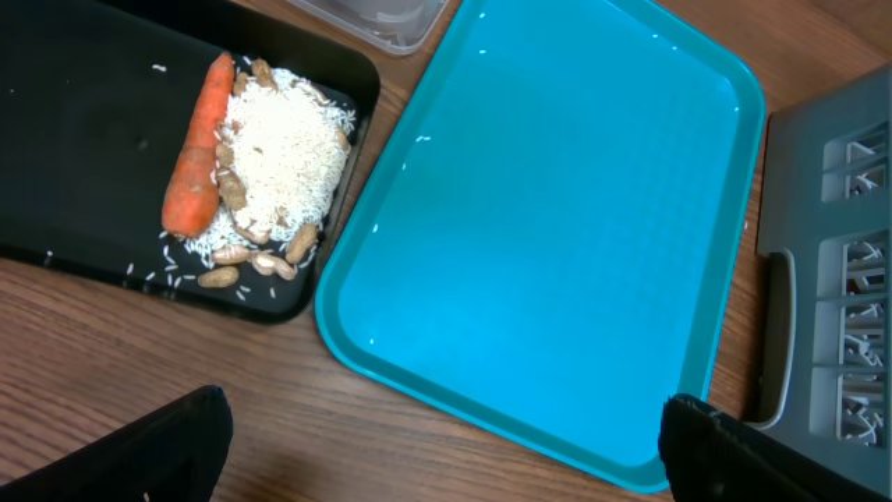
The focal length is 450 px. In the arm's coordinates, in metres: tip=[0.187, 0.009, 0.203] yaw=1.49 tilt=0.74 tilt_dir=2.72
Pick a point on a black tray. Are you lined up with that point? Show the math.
Black tray: at (84, 155)
Going straight down, the gripper lands at: (346, 375)
Gap right in the image ≈ -0.166 m
Gap up in the image ≈ 0.129 m
Image right, in the arm's axes = (cos(yaw), sin(yaw)) = (cos(1.49), sin(1.49)) = (0.081, 0.997)
Image up, in the arm's axes = (-sin(yaw), cos(yaw)) = (-0.997, 0.081)
Move = gap right × image right + gap up × image up = -0.166 × (0.081, 0.997) + 0.129 × (-0.997, 0.081) = (-0.142, -0.155) m
New position = tip + move = (0.187, 0.009) + (-0.142, -0.155) = (0.045, -0.146) m
Length of the move = √((-0.142)² + (-0.155)²) = 0.210 m
Lined up (within 0.02 m)? 0.210 ≥ 0.02, so no
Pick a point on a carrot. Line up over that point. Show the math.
Carrot: at (197, 145)
Going straight down, the gripper lands at: (346, 375)
Gap right in the image ≈ -0.099 m
Gap up in the image ≈ 0.134 m
Image right, in the arm's axes = (cos(yaw), sin(yaw)) = (cos(1.49), sin(1.49)) = (0.081, 0.997)
Image up, in the arm's axes = (-sin(yaw), cos(yaw)) = (-0.997, 0.081)
Move = gap right × image right + gap up × image up = -0.099 × (0.081, 0.997) + 0.134 × (-0.997, 0.081) = (-0.142, -0.088) m
New position = tip + move = (0.187, 0.009) + (-0.142, -0.088) = (0.045, -0.079) m
Length of the move = √((-0.142)² + (-0.088)²) = 0.167 m
Lined up to begin with (within 0.02 m)? 0.167 ≥ 0.02, so no
